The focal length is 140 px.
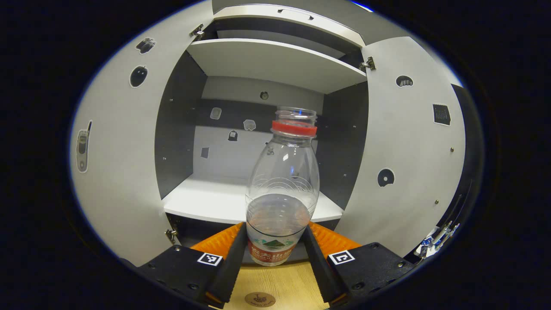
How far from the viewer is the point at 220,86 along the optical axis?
435 millimetres

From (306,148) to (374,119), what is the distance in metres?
0.28

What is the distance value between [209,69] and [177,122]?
0.26 meters

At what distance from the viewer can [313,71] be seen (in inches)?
12.94

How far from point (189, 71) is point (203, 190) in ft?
1.31

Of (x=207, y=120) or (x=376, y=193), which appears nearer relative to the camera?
(x=376, y=193)

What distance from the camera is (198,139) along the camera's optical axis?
458mm

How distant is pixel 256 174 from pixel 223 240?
7.4 centimetres

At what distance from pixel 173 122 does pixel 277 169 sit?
33.8 cm

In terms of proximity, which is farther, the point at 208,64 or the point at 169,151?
the point at 208,64

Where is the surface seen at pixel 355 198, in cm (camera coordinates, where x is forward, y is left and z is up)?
(28.5, -20.2, -11.8)

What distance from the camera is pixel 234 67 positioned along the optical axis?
13.96 inches

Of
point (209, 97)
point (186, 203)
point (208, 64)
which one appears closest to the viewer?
point (186, 203)

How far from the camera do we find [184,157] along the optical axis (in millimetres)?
378

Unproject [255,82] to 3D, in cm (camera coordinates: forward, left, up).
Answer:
(45.8, 7.2, 32.6)

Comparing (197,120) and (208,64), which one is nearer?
(208,64)

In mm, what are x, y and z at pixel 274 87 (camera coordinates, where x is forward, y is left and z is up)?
(475, 0, 306)

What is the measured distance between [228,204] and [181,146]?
0.24 m

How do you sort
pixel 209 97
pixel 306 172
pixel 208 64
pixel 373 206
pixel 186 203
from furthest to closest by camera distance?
pixel 209 97, pixel 208 64, pixel 186 203, pixel 373 206, pixel 306 172

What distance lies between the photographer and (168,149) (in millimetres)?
269

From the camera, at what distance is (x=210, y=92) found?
43.3 cm

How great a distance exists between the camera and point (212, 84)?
426 mm

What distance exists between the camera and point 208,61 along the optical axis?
0.29 m
